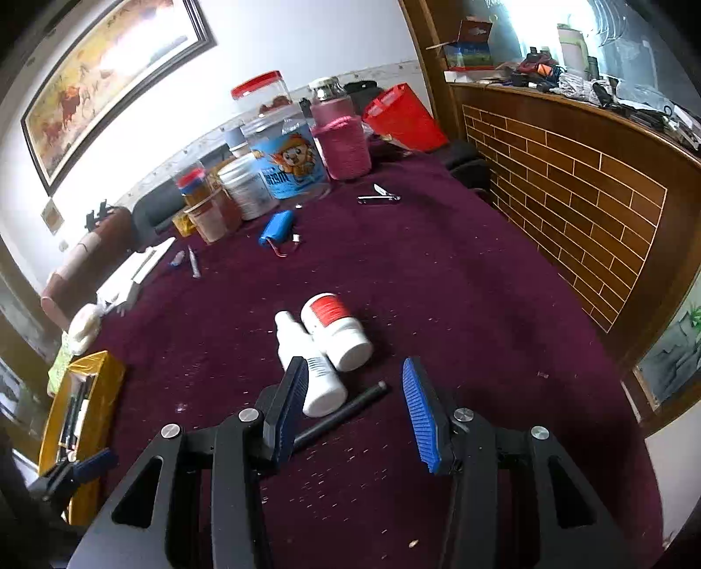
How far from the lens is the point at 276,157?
34.7 centimetres

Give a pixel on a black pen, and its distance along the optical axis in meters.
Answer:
(338,416), 0.166 meters

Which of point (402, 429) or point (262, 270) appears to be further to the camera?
point (262, 270)

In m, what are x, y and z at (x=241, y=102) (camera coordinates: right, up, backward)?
(-0.166, 0.291, -0.301)

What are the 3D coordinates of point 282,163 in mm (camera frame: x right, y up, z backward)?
(-103, 197, -355)

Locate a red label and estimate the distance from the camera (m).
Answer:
(329,310), 0.193 m

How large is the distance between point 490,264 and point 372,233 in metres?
0.14

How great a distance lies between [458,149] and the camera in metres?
0.93

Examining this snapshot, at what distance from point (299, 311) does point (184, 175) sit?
1.114ft

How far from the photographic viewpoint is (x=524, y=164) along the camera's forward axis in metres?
0.69

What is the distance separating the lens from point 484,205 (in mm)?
265

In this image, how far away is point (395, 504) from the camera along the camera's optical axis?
0.12m

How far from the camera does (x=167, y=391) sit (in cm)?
22.8

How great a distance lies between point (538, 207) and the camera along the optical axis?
0.71 meters

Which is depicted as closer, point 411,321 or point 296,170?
point 411,321

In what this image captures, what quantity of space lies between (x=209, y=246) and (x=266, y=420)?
0.45 m

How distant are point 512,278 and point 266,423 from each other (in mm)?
209

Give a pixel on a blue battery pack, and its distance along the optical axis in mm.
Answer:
[276,230], 348 mm

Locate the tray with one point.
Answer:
(88, 394)

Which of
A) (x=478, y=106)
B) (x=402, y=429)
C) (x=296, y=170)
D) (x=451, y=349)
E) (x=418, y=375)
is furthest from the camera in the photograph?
(x=478, y=106)

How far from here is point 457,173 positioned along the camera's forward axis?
92.0 centimetres

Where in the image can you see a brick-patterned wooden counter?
[592,206]
